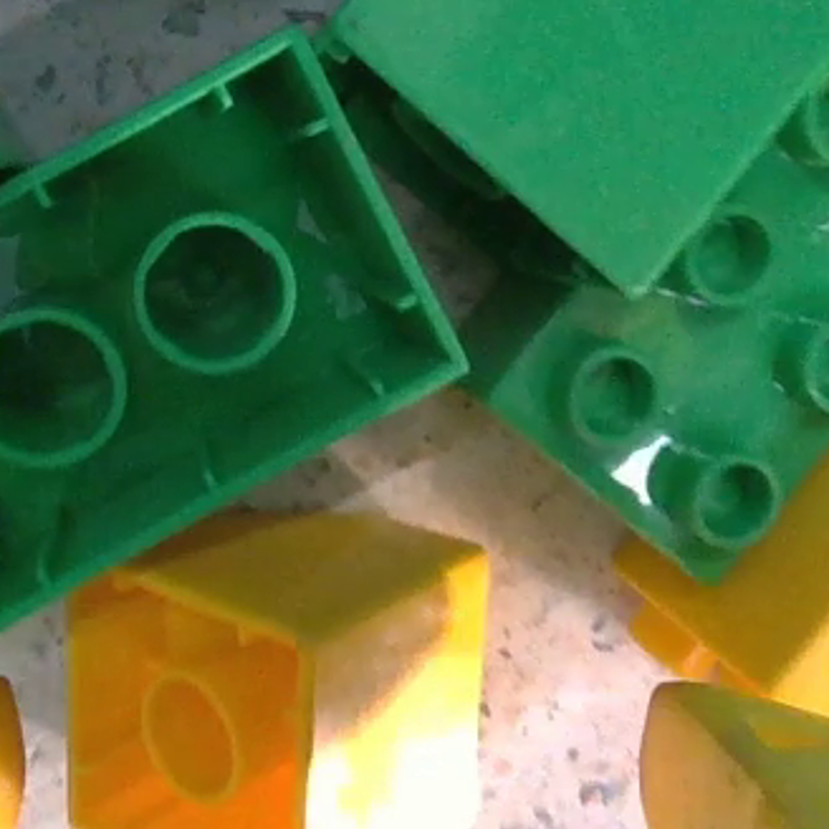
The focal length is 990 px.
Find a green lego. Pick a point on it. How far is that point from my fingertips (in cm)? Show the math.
Where the fingertips would meet: pixel (329, 734), depth ≈ 9.3 cm
Green lego: pixel (72, 367), depth ≈ 9.0 cm
Forward = object depth - fingertip depth = 9.0 - 9.3 = -0.3 cm
Right of the fingertips ≈ -2.4 cm
Down from the fingertips ≈ -3.5 cm
Total distance = √(forward² + right² + down²) = √((-0.3)² + (-2.4)² + (-3.5)²) = 4.3 cm
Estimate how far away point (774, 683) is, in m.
0.09
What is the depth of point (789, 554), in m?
0.09
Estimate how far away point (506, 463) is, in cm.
11.1
